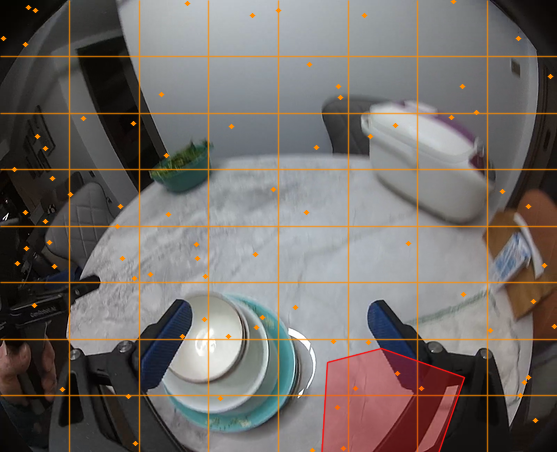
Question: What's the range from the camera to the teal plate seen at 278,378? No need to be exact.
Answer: 24 cm

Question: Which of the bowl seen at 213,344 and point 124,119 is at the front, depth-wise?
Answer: the bowl seen at 213,344

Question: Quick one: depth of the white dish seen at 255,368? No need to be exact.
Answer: 22 cm

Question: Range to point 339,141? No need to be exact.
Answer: 87 cm

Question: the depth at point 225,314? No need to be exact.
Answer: 24 cm

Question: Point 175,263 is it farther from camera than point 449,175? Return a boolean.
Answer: true

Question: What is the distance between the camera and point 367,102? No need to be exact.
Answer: 71 cm

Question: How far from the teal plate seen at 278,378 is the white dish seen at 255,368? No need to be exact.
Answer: 5 cm

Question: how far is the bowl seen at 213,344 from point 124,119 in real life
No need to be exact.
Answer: 437 cm

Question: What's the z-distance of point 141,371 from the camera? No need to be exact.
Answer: 6 cm

